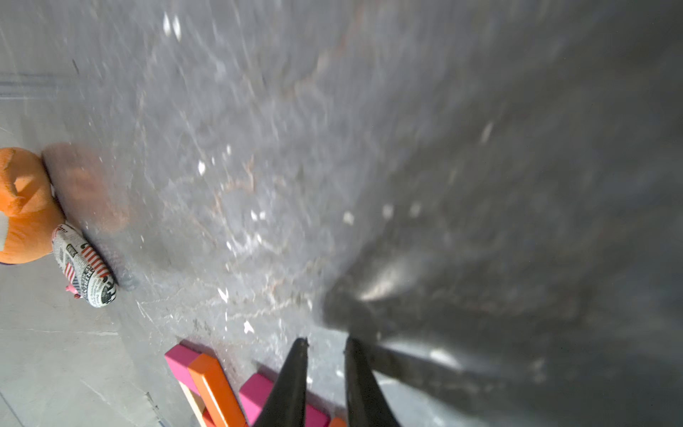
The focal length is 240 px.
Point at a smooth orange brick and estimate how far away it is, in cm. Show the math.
Location: (205, 369)
Edge pixels: (203, 399), (230, 387)
Apparent size = sqrt((230 - 203)^2 + (399 - 387)^2) = 30 px
Physical size ≈ 2.4 cm
Depth = focal length * physical size / apparent size = 240 * 2.4 / 30 = 19.2 cm
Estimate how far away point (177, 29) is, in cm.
9.8
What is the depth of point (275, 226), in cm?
10.2
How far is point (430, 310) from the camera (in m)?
0.075
